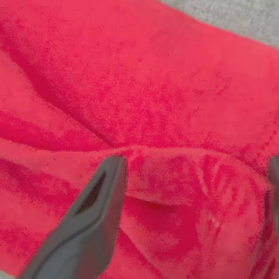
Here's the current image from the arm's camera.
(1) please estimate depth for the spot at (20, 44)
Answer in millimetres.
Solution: Approximately 159 mm.
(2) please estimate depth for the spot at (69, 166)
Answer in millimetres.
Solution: Approximately 147 mm.
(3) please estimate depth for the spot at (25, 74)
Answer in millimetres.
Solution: Approximately 157 mm.
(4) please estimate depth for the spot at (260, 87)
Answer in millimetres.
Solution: Approximately 130 mm.
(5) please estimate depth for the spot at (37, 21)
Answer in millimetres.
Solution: Approximately 156 mm.
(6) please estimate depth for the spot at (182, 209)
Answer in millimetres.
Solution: Approximately 131 mm.
